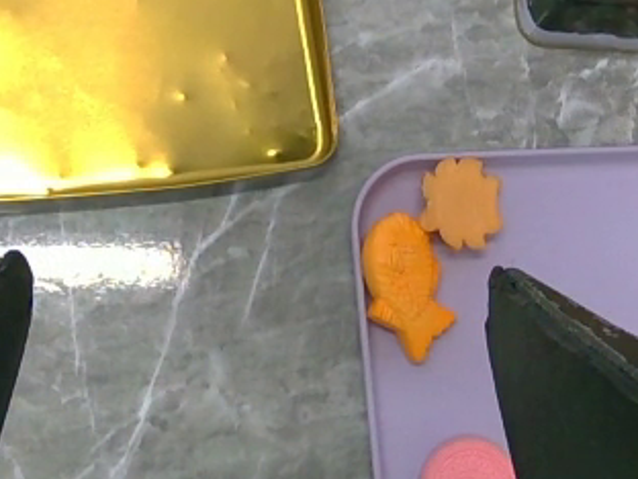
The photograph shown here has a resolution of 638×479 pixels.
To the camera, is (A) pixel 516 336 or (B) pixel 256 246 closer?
(A) pixel 516 336

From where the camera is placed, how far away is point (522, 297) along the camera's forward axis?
130mm

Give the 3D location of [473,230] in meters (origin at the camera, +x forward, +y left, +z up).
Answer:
(0.357, -0.068, 0.004)

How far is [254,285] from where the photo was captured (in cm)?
35.4

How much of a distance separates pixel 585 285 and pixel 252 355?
0.157 metres

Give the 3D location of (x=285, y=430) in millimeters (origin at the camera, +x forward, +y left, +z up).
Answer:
(346, 15, -81)

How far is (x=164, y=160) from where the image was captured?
355 mm

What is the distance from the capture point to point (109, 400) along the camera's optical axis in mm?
335

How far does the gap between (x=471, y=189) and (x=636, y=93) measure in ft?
0.375

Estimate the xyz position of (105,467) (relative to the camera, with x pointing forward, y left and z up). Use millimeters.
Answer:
(330, 88, -93)

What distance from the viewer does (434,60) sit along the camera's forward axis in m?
0.389

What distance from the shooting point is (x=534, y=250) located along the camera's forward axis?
14.82 inches

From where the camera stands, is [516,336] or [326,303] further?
[326,303]

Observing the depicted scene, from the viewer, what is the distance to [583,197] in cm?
38.5

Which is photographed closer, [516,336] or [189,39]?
[516,336]

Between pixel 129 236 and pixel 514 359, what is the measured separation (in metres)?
0.244

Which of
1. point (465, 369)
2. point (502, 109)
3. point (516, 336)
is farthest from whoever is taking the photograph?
point (502, 109)

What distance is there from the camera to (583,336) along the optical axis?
0.109 meters

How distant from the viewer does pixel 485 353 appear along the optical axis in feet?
1.193

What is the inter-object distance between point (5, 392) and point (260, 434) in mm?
215

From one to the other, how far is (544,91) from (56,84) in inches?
9.22

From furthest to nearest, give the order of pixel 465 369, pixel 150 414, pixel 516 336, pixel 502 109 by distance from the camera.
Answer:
pixel 502 109 > pixel 465 369 > pixel 150 414 > pixel 516 336

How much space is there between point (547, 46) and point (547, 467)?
321 mm
